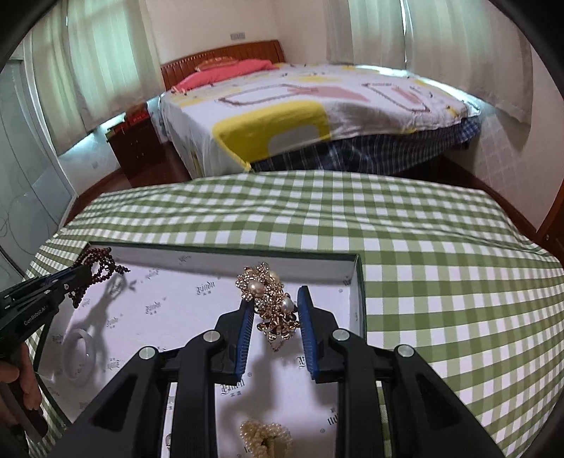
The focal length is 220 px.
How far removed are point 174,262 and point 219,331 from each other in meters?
0.138

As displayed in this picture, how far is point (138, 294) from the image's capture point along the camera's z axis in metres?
0.189

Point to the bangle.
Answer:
(79,356)

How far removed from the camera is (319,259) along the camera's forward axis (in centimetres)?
15.5

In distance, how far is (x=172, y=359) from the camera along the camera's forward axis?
0.213 ft

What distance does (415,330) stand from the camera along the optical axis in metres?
0.131

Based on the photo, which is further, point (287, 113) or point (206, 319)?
point (287, 113)

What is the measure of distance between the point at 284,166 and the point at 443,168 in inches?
51.99

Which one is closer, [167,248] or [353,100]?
[167,248]

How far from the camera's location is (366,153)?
0.453 metres

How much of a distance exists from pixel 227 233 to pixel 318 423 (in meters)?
0.186

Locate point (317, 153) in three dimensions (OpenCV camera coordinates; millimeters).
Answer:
(83, -174, 393)

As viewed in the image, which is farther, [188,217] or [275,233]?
[188,217]

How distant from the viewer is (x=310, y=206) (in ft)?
0.874

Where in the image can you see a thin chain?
(276, 348)

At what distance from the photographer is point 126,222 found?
11.18 inches

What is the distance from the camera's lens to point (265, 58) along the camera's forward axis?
179.4cm

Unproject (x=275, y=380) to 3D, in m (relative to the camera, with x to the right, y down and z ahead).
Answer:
(0.001, 0.095, 0.127)

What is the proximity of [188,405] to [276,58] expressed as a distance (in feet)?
9.268
